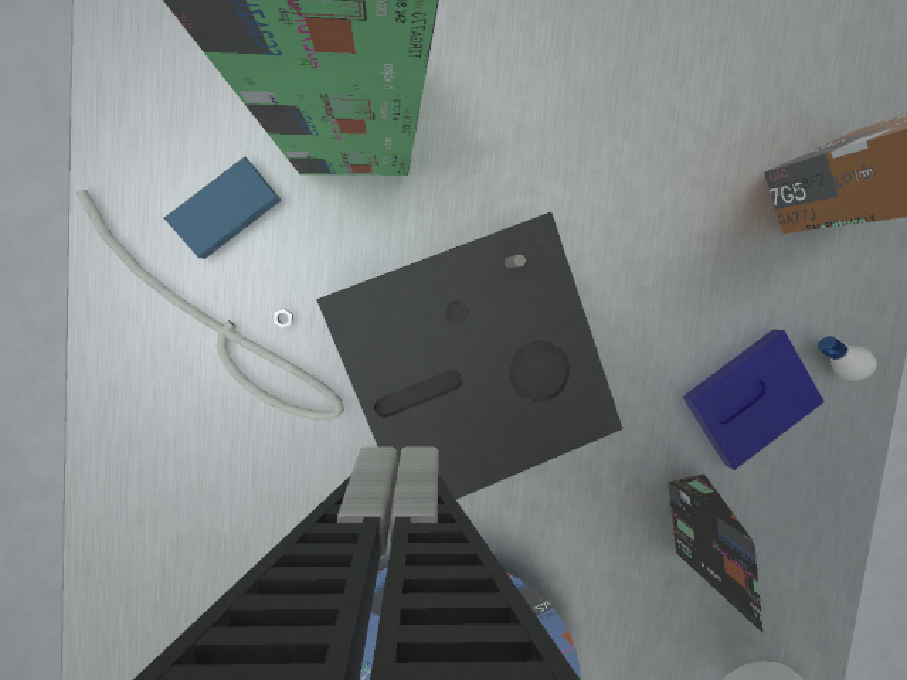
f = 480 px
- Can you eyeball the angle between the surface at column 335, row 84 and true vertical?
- ~0°.
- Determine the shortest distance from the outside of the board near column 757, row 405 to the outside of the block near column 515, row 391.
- ~6.3cm.
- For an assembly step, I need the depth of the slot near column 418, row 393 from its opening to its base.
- ~0.8cm.
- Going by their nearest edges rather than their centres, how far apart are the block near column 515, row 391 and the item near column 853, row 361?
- ~15.8cm.
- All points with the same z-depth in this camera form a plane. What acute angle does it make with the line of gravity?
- ~80°.
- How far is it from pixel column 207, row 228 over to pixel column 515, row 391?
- ~18.9cm.
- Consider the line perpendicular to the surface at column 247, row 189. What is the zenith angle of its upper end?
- ~0°.
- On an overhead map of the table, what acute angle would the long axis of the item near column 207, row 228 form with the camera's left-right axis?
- ~38°.
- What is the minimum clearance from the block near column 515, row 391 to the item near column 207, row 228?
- ~5.8cm.
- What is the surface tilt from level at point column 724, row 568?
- ~90°.
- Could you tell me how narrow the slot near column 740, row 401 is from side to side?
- ~1.5cm.
